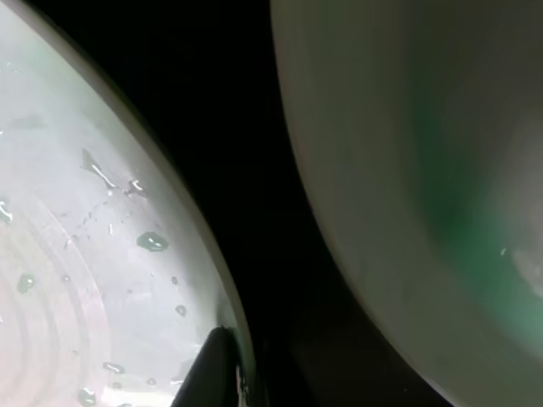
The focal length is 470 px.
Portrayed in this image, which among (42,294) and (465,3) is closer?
(465,3)

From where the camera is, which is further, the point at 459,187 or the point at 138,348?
the point at 138,348

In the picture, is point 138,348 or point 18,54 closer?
point 18,54

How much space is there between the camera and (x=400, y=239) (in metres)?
0.09

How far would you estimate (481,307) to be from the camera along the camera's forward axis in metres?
0.09

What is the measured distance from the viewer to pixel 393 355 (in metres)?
0.10

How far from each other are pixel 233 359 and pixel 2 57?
0.215 feet

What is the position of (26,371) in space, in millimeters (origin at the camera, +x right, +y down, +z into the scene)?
(-59, 41, 110)

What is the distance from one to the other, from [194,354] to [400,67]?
7.0 cm

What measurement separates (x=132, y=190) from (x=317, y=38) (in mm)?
41

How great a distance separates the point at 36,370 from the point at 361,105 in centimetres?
9.6

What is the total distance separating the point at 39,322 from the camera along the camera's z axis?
0.10 metres

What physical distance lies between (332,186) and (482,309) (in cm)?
3.9

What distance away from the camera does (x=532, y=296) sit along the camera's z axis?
90 mm

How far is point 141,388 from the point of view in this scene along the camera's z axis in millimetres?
108

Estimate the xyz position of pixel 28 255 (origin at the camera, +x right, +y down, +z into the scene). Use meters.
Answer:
(-0.051, 0.011, 0.094)

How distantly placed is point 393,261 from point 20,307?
0.08m

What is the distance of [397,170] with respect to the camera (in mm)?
81

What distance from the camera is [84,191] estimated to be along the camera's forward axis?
84 millimetres

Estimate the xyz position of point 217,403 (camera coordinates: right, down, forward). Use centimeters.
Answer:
(-0.7, 2.7, 6.4)

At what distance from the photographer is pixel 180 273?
91mm
